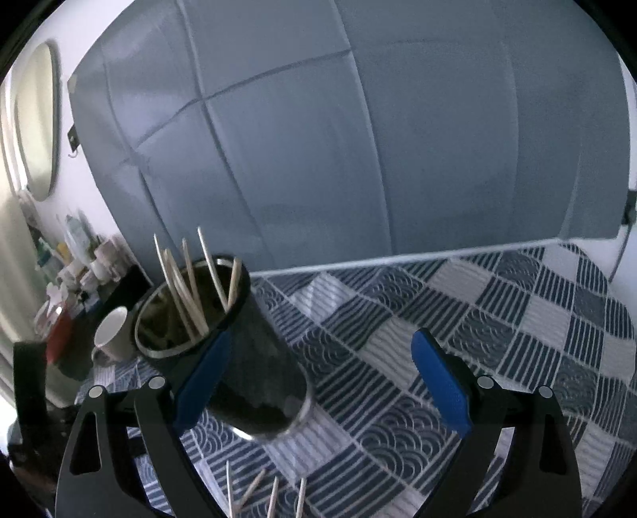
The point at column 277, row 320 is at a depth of 35.0 cm.
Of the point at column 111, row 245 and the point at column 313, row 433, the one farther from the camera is the point at column 111, row 245.
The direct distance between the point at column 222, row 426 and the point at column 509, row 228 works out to 49.9 cm.
